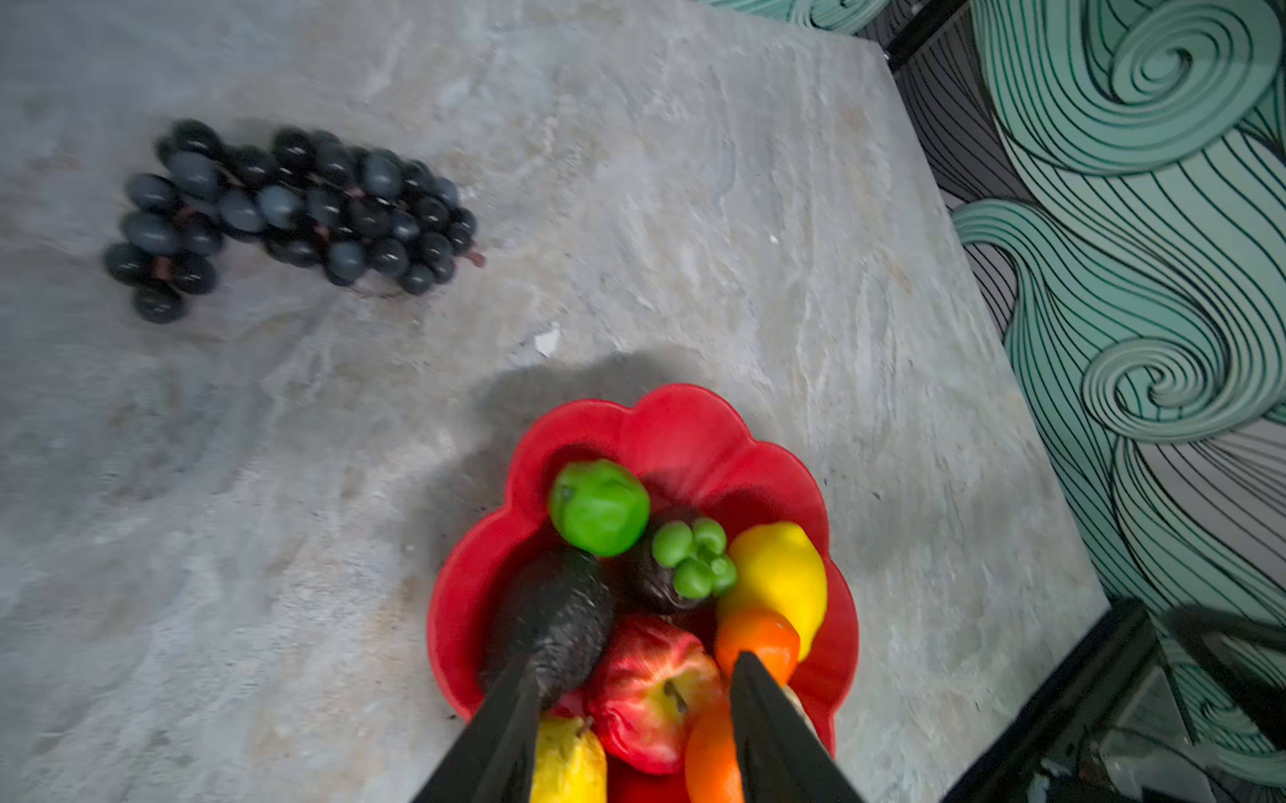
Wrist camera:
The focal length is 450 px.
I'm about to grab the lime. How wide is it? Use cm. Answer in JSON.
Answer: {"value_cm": 5.6}
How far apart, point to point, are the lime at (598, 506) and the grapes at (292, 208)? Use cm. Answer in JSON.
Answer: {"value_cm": 19.7}
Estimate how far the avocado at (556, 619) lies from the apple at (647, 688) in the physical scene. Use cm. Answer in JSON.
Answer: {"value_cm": 5.3}
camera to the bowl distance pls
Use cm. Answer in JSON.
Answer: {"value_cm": 28.9}
